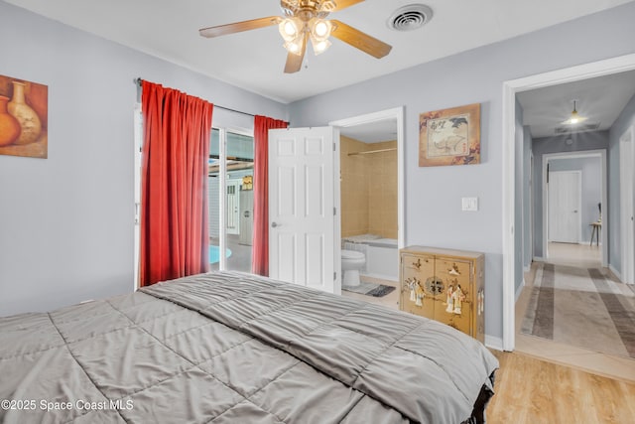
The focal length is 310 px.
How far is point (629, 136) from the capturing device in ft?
13.7

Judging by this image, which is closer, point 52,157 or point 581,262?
point 52,157

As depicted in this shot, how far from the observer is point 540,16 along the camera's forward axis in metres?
2.19

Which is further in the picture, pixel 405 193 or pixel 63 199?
pixel 405 193

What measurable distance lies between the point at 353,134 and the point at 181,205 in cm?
339

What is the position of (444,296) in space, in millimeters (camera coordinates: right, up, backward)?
(1045, -691, -2520)

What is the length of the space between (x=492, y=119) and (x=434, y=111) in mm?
504

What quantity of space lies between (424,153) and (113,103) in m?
2.71

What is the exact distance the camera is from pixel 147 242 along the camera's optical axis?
2.57 meters

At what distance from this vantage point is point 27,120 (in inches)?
81.4

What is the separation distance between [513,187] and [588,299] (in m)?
2.39

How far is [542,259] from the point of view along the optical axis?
6105 millimetres

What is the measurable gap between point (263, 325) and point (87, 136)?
2135 millimetres

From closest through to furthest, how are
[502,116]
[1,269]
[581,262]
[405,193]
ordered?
[1,269] → [502,116] → [405,193] → [581,262]

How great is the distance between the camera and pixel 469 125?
267 centimetres

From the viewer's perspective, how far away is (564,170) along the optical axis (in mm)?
8070

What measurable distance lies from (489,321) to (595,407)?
87cm

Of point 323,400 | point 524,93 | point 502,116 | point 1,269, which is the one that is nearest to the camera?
point 323,400

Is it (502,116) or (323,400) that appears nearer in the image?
(323,400)

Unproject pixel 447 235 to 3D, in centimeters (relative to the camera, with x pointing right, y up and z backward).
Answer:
(120, -22, -283)

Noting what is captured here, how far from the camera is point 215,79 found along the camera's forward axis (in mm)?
3201

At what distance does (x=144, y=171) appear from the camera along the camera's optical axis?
256 centimetres

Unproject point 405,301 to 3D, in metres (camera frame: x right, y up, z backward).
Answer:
(0.77, -0.79, -2.70)
